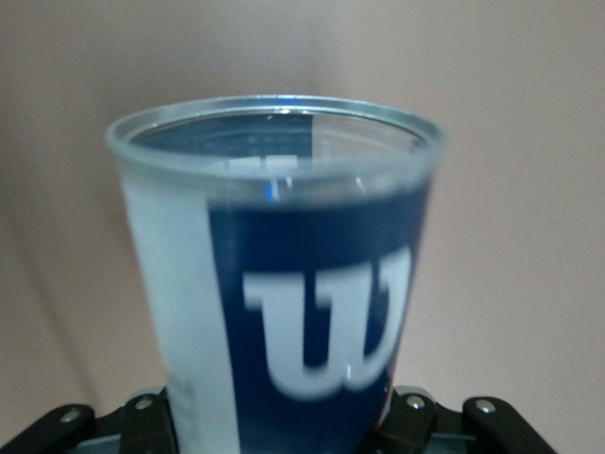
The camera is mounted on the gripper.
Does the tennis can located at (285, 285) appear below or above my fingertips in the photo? above
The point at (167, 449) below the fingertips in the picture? yes
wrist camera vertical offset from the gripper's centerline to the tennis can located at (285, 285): 5.6 centimeters up
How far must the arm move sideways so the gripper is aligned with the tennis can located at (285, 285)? 0.6 centimeters right
